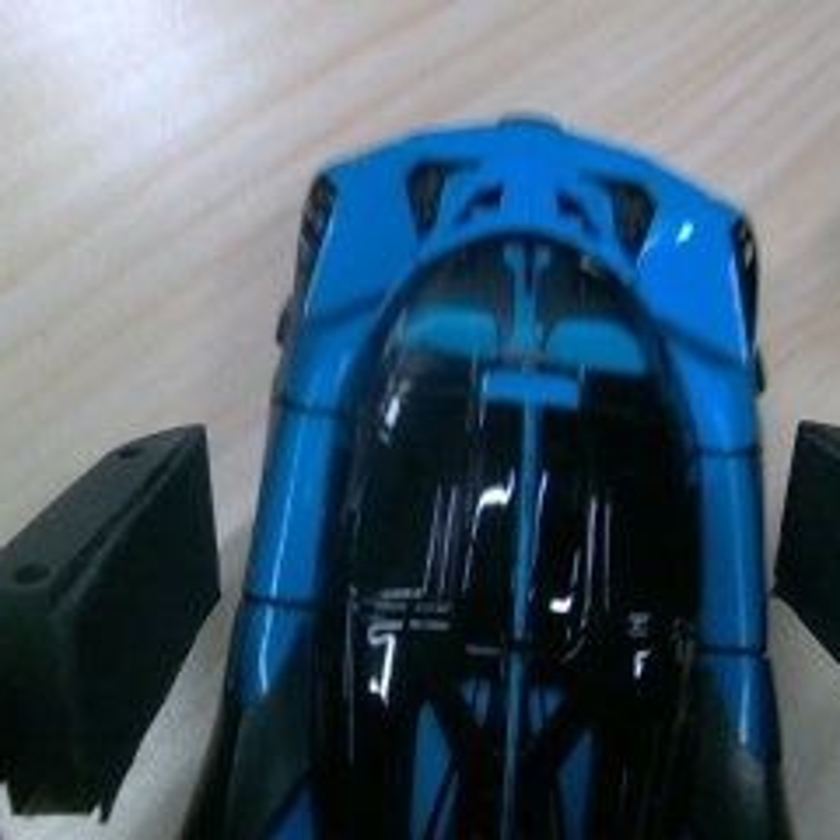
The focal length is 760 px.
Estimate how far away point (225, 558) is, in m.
0.11
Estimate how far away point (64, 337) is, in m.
0.13
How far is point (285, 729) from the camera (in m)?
0.07
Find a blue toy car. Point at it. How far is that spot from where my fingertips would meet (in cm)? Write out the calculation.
Where the fingertips would meet: pixel (488, 470), depth ≈ 11.4 cm
Blue toy car: pixel (498, 666), depth ≈ 7.3 cm
Ahead = object depth - fingertip depth = 7.3 - 11.4 = -4.1 cm
Right of the fingertips ≈ -0.2 cm
Down from the fingertips ≈ 1.6 cm
Total distance = √(ahead² + right² + down²) = √((-4.1)² + (-0.2)² + 1.6²) = 4.4 cm
